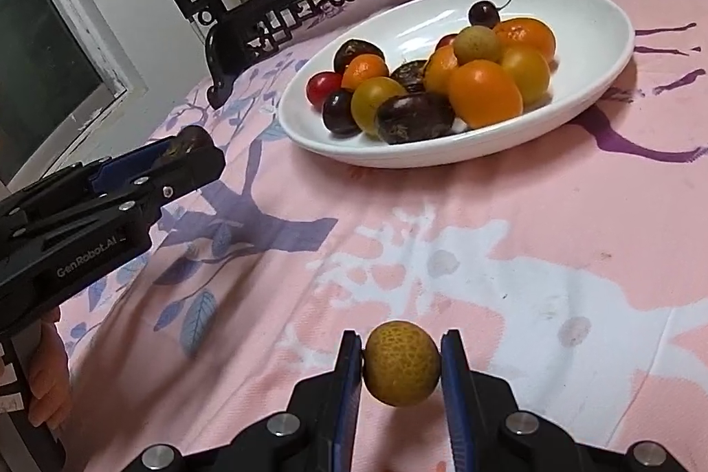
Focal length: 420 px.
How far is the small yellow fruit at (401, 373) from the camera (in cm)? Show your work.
Physical size: about 2.5 cm
Edge pixels: (401, 321), (401, 407)
Apparent size = 407 - 321 = 86 px
Distance = focal length * physical size / apparent size = 420 * 2.5 / 86 = 12.2 cm
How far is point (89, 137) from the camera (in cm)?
101.4
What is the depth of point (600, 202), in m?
0.178
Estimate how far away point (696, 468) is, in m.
0.094
